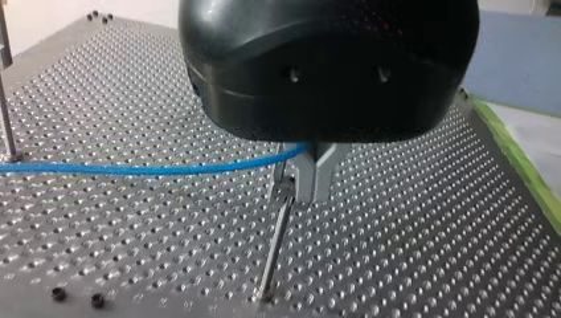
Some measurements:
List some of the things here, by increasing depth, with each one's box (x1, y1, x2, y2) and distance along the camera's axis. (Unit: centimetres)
- metal post: [257, 197, 295, 299], 30.7 cm
- black screw: [52, 288, 66, 302], 30.7 cm
- black screw: [91, 293, 105, 309], 31.2 cm
- metal post: [0, 4, 13, 69], 36.2 cm
- metal post: [0, 74, 22, 162], 42.4 cm

